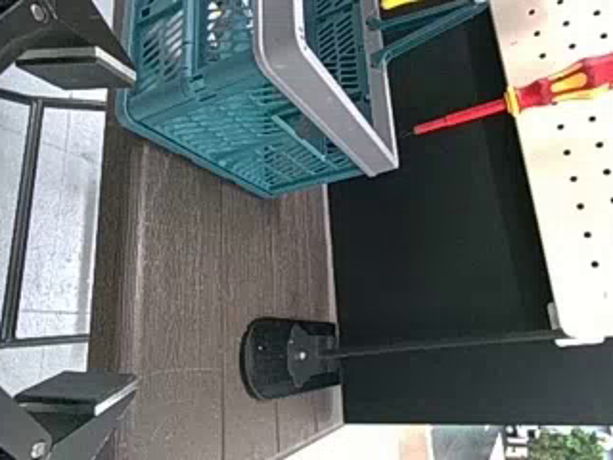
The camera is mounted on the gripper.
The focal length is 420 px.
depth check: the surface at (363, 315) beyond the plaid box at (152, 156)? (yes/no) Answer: plaid box not visible
Estimate depth: the surface at (608, 83). (in centimetres) Digits only. Answer: 33.6
What depth would a depth sensor at the camera report for the surface at (140, 215)? (in centimetres) Digits only. Answer: 31.0
Roughly how far is the surface at (608, 204) from the basket at (326, 87) in the actual scene? (in centimetres) Digits only. Answer: 31.6
